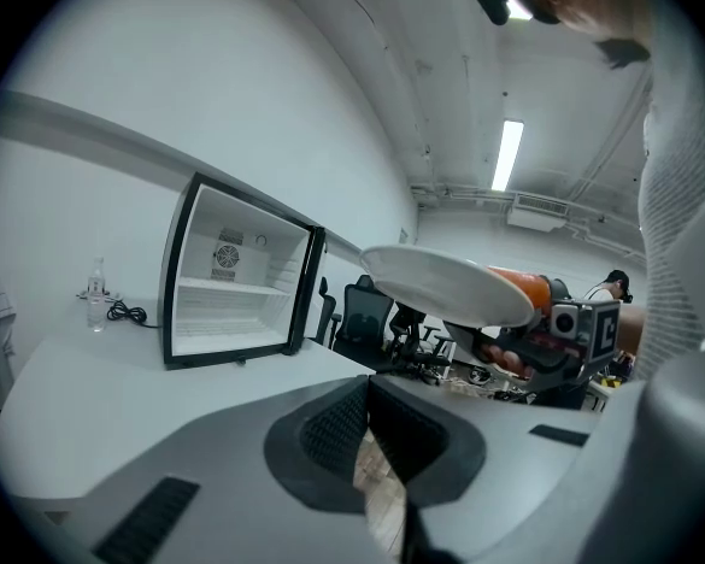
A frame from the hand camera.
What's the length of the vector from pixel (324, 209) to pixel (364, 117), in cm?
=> roughly 119.3 centimeters
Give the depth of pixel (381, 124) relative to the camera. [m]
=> Pixel (381, 124) sits about 1.797 meters away.
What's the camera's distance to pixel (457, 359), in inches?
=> The depth is 110.3 inches.
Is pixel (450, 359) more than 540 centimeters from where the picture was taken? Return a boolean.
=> False
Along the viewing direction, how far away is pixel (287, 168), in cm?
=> That's 103.9 centimeters.
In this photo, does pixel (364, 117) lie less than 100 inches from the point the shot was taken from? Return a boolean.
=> True
